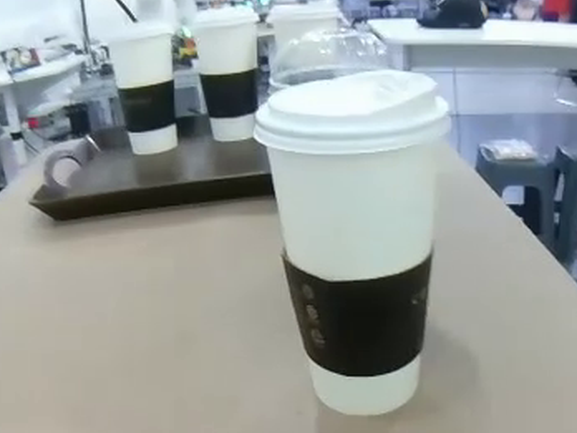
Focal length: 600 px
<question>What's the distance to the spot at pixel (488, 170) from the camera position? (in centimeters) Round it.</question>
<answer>~208 cm.</answer>
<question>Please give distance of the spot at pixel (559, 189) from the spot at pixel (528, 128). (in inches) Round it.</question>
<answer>~73 in.</answer>
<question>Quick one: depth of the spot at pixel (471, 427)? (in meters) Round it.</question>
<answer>~0.29 m.</answer>
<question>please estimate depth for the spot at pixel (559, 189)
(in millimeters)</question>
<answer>~2130 mm.</answer>
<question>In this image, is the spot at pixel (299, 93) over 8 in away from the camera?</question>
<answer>Yep.</answer>
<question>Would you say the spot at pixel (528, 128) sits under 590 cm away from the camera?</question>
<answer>Yep.</answer>
